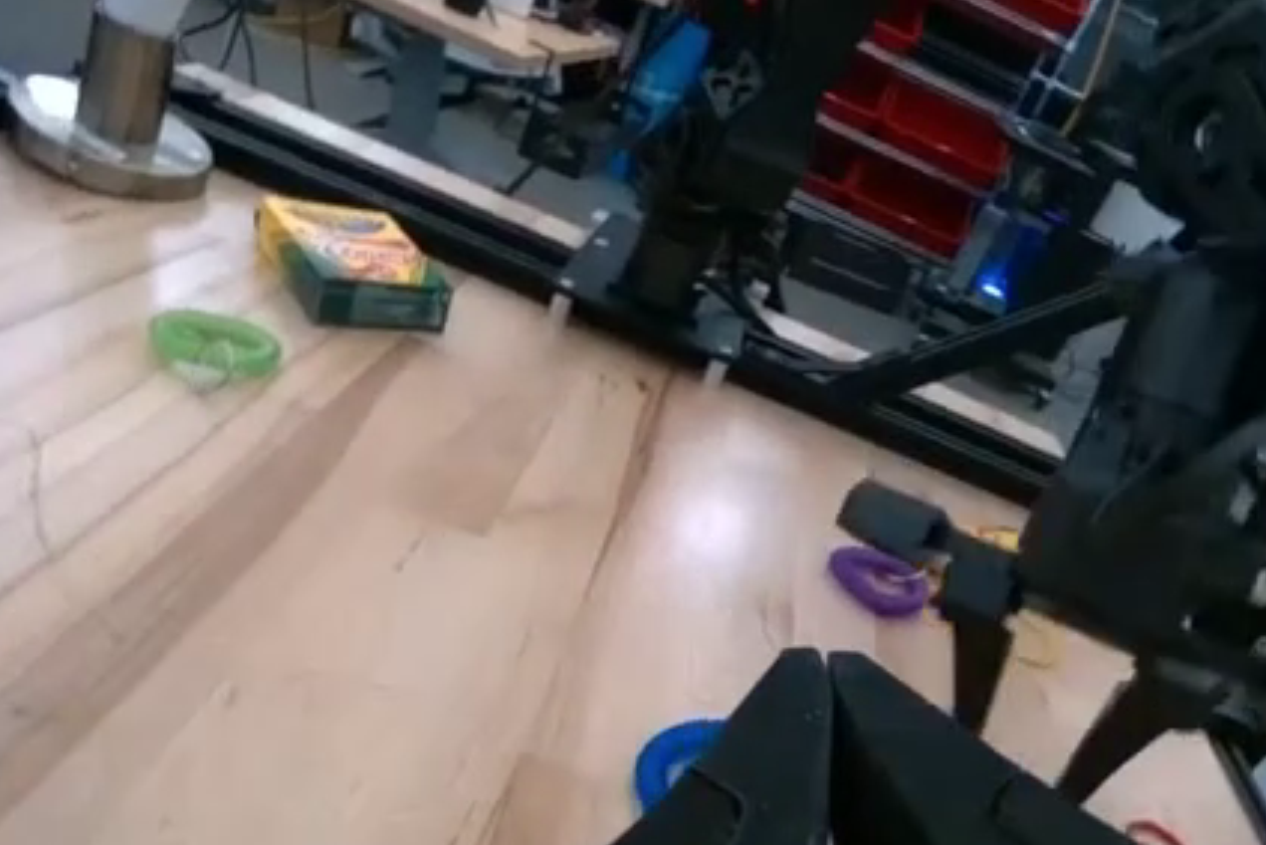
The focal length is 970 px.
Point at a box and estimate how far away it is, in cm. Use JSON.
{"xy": [362, 276], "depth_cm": 49.2}
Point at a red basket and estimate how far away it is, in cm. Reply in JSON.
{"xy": [933, 126], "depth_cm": 389.3}
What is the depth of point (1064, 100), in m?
3.817
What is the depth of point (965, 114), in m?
3.848
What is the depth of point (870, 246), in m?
3.885
